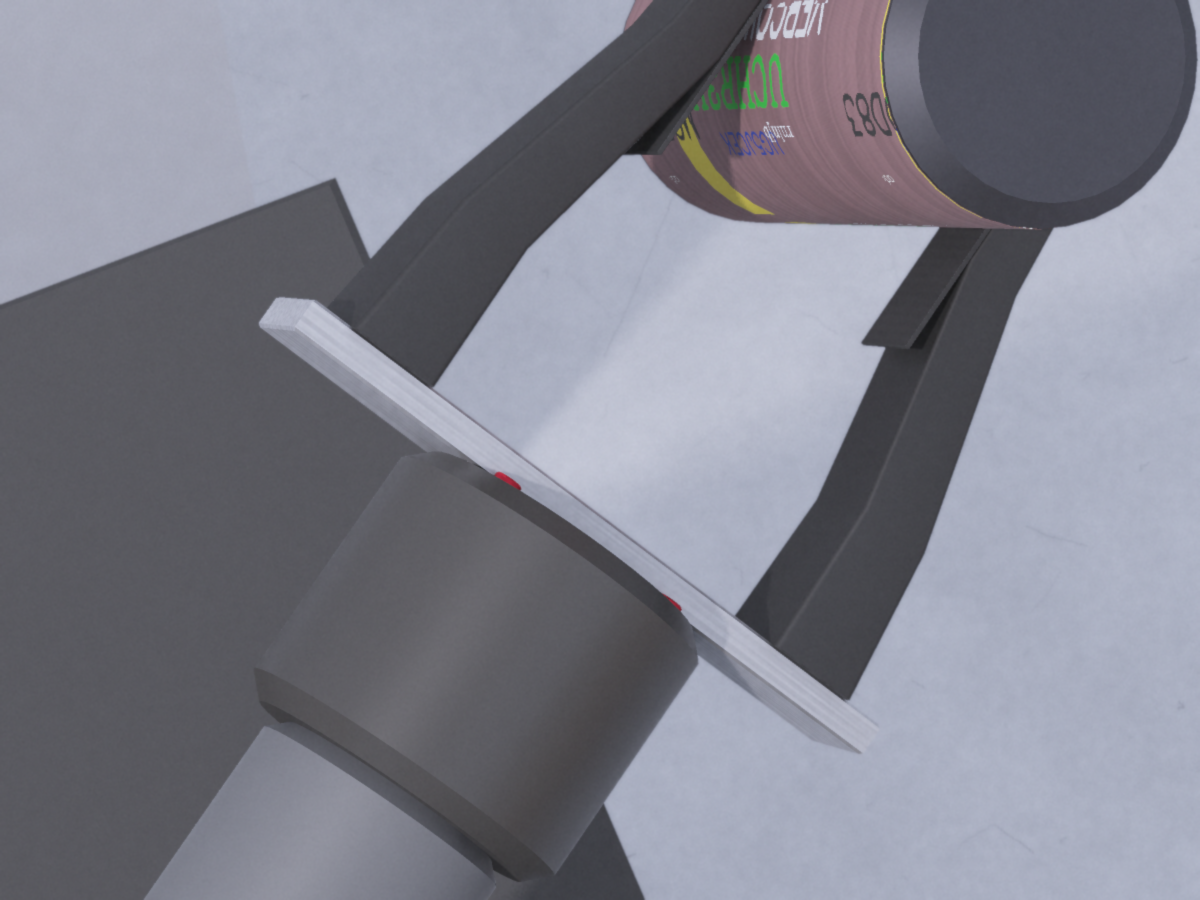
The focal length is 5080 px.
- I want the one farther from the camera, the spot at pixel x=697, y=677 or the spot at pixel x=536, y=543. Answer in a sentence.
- Looking at the spot at pixel x=697, y=677 and the spot at pixel x=536, y=543, the one further back is the spot at pixel x=697, y=677.
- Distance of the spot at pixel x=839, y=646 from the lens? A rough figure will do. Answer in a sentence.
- Seen from the camera, the spot at pixel x=839, y=646 lies at a depth of 0.84 m.
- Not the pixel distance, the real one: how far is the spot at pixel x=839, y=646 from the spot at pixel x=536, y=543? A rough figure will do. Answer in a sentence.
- The 3D distance between the spot at pixel x=839, y=646 and the spot at pixel x=536, y=543 comes to 0.06 m.
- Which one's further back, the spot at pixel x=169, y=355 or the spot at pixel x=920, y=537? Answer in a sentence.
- Between the spot at pixel x=169, y=355 and the spot at pixel x=920, y=537, the greater distance from the camera belongs to the spot at pixel x=169, y=355.
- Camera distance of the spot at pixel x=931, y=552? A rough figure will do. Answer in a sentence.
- From where the picture was taken, the spot at pixel x=931, y=552 is about 1.74 m away.
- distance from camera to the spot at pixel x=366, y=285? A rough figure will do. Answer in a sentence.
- The camera sees the spot at pixel x=366, y=285 at a depth of 0.82 m.
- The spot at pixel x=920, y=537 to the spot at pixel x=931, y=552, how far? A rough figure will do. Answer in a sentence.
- As the crow flies, the spot at pixel x=920, y=537 to the spot at pixel x=931, y=552 is 0.90 m.
